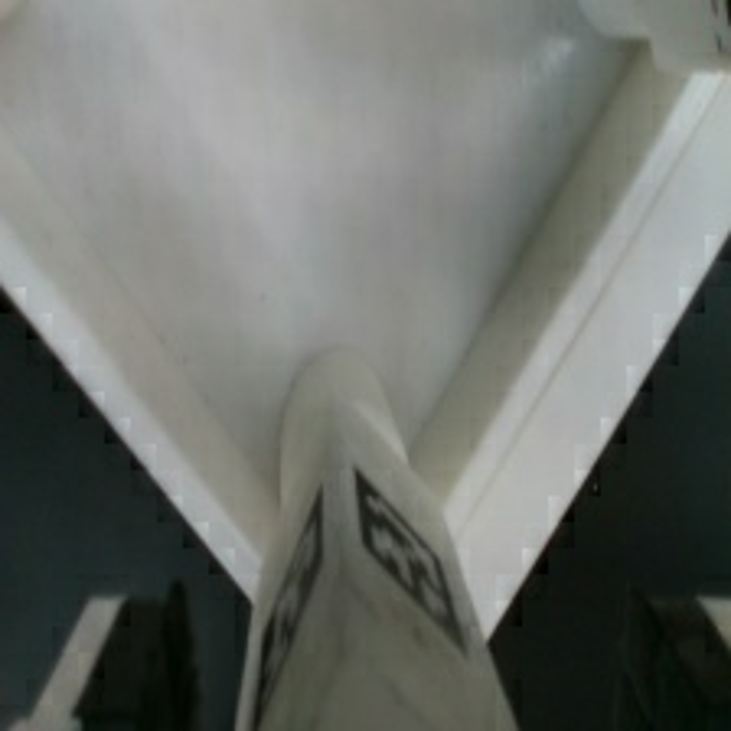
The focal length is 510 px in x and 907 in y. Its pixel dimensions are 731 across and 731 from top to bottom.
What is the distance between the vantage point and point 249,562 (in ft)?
0.410

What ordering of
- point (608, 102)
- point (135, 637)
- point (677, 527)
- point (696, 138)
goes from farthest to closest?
point (677, 527)
point (608, 102)
point (696, 138)
point (135, 637)

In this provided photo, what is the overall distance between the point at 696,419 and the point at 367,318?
0.121 m

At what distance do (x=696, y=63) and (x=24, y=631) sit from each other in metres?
0.190

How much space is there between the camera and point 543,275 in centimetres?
14.3

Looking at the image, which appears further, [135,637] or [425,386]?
[425,386]

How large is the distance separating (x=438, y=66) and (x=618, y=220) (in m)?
0.051

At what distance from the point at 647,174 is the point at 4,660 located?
19.0cm

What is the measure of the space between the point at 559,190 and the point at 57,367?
0.142 metres

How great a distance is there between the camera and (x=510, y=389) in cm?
13.4

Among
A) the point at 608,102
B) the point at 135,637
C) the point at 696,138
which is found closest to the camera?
the point at 135,637

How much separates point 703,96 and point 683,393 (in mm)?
70

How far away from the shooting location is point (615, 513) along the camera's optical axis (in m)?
0.181

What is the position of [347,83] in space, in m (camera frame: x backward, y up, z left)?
(-0.136, 0.041, 0.006)

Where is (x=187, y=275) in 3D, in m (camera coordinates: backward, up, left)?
(-0.136, 0.012, 0.048)

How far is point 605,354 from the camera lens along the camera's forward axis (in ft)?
0.449

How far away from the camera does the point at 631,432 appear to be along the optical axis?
0.177 metres

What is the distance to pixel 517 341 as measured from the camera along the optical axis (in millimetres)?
140

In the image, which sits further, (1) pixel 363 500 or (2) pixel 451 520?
(2) pixel 451 520

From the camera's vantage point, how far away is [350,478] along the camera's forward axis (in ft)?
0.294

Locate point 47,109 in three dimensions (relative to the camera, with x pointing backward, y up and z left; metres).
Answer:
(-0.123, 0.033, 0.077)

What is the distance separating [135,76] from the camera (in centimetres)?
12.6
